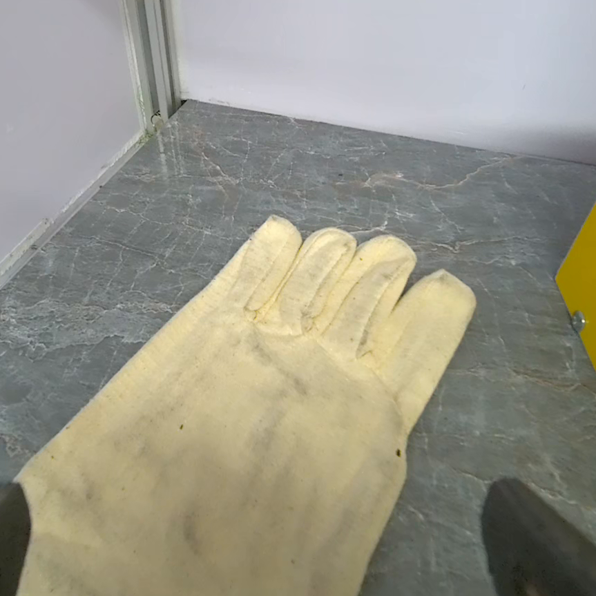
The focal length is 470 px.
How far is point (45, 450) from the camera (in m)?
0.209
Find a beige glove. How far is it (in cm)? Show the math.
Position in the image: (213, 491)
Edges: (93, 399), (386, 517)
Size in pixels = √((386 - 93)² + (517 - 399)²) = 316 px
Real size ≈ 13.9 cm
Distance = focal length × real size / size in pixels = 470 × 13.9 / 316 = 20.7 cm
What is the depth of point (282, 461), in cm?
19.9
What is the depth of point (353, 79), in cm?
42.9
